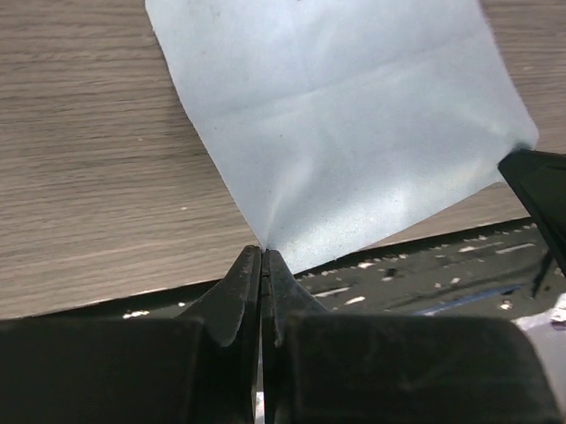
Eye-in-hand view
[request] Pick the farther one: the pale blue cloth at (336, 106) or the surface at (419, 282).
[reply] surface at (419, 282)
[request] depth check: the surface at (113, 52) beyond the surface at (514, 56)?
[reply] no
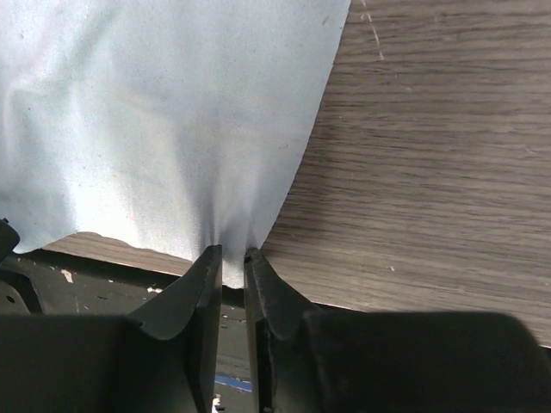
[request] Pick the farther one: the surface at (87, 219) or the cloth at (145, 120).
[reply] surface at (87, 219)
[request] depth check: the surface at (486, 394) beyond the surface at (313, 276)?
[reply] no
